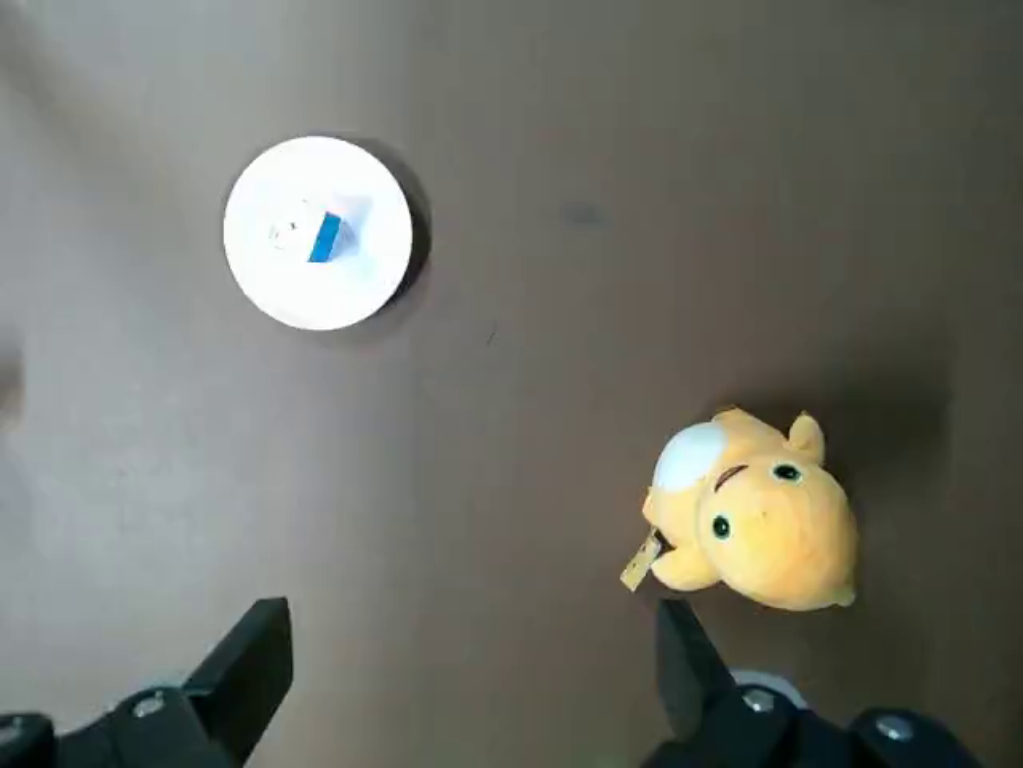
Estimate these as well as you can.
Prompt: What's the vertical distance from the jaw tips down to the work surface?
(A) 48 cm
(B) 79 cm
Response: (A) 48 cm

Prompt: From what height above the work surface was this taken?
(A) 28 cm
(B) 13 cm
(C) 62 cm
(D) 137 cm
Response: (C) 62 cm

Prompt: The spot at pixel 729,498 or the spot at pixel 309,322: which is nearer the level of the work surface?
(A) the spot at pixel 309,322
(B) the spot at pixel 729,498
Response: (A) the spot at pixel 309,322

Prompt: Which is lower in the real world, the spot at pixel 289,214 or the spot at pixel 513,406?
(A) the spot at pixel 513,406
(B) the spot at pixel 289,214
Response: (A) the spot at pixel 513,406

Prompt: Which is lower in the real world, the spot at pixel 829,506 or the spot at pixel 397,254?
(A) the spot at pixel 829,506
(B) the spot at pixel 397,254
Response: (B) the spot at pixel 397,254

